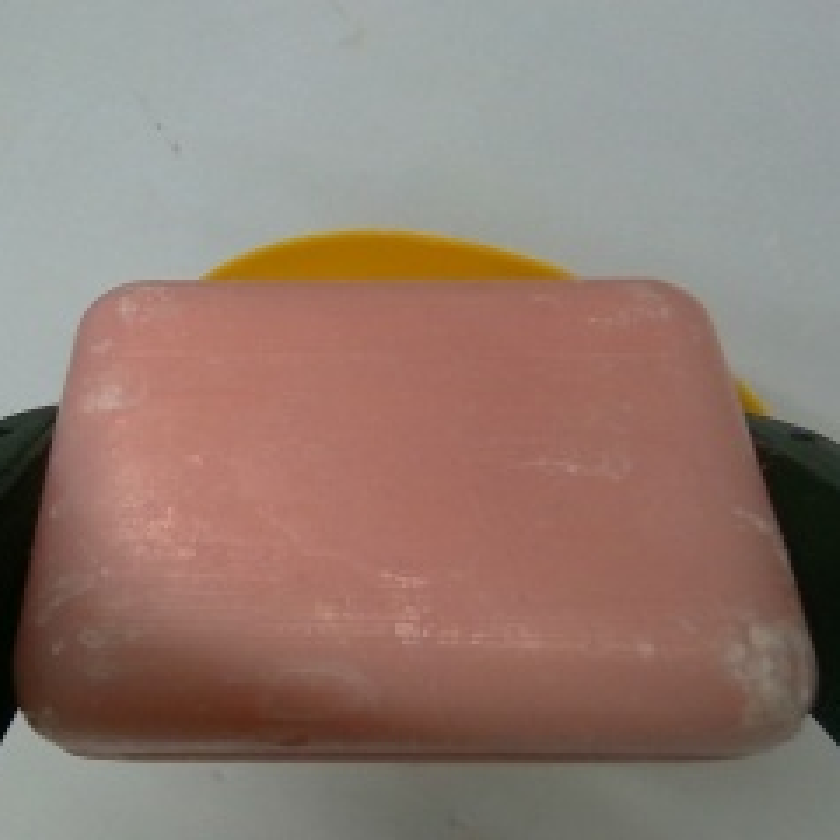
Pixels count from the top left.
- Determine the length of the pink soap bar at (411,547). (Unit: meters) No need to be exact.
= 0.07
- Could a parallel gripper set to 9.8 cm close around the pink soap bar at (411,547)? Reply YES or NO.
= YES
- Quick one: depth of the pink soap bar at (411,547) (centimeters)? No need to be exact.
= 7
